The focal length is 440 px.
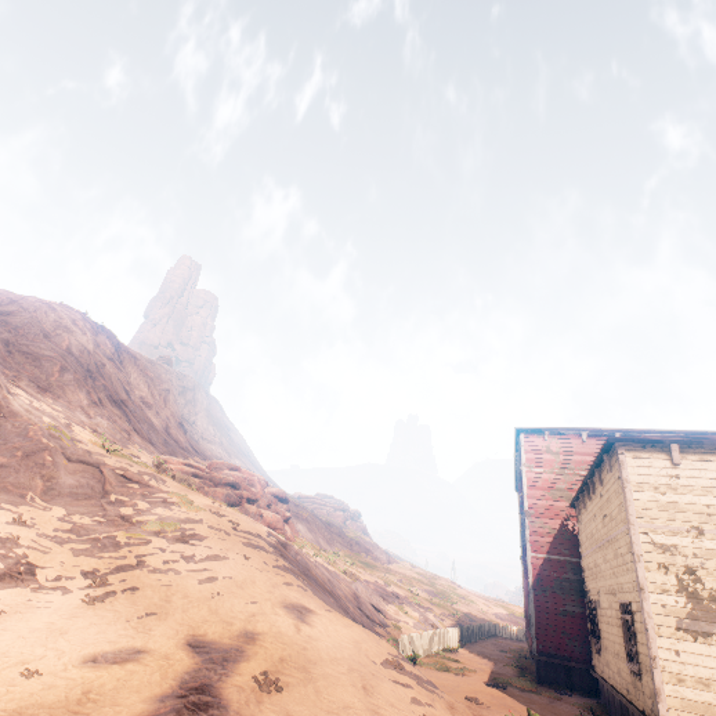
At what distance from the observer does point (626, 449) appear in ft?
40.8

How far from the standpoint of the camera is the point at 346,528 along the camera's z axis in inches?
2618

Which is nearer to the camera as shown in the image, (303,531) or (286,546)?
(286,546)

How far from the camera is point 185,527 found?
17.7 metres

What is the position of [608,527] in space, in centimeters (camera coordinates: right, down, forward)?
(758, 514, 1422)

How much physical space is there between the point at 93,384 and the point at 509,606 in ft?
187

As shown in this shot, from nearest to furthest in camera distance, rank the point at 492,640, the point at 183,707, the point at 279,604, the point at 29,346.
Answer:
the point at 183,707 → the point at 279,604 → the point at 29,346 → the point at 492,640

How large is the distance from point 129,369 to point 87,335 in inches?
513

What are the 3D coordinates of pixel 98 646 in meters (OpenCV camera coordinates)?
(-5.72, 6.31, 9.66)

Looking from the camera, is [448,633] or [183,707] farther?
[448,633]

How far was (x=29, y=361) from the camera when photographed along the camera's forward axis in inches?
1265

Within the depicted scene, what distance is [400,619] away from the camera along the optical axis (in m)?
31.0

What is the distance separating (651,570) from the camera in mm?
11186

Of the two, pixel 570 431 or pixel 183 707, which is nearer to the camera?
pixel 183 707

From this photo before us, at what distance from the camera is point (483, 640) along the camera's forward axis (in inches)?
1390

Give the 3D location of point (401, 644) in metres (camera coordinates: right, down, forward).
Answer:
(1.76, 12.19, 19.55)

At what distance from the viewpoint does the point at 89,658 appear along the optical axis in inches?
359

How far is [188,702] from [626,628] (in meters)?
11.5

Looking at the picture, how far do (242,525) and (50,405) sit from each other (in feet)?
57.1

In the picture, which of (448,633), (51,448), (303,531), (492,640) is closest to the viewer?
(51,448)

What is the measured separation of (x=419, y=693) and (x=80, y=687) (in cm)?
808

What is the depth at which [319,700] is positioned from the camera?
9214mm

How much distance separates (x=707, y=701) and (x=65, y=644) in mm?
13633
